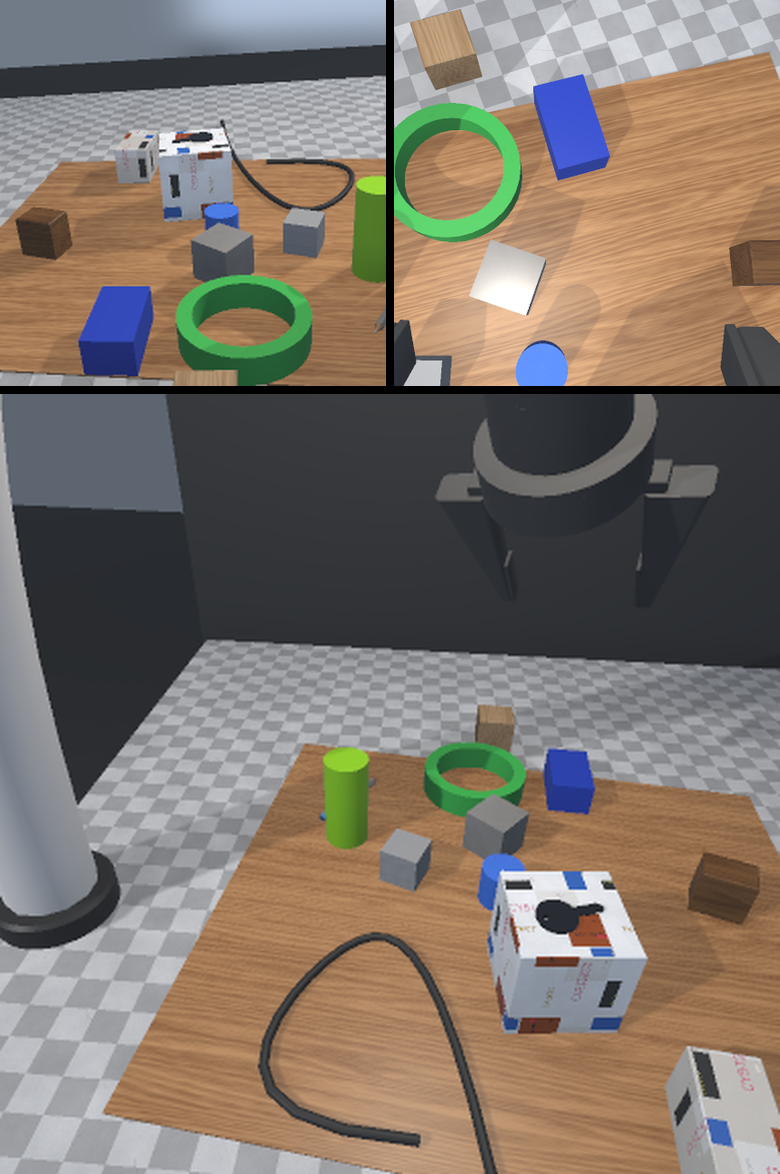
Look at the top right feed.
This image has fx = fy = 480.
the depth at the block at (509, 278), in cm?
~31.0 cm.
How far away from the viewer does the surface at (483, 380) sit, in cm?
~33.0 cm.
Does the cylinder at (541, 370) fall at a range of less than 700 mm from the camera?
Yes.
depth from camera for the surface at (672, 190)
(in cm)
~37.4 cm.
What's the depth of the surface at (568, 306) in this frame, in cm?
~34.6 cm.
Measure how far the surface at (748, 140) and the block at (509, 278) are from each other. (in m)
~0.222 m.
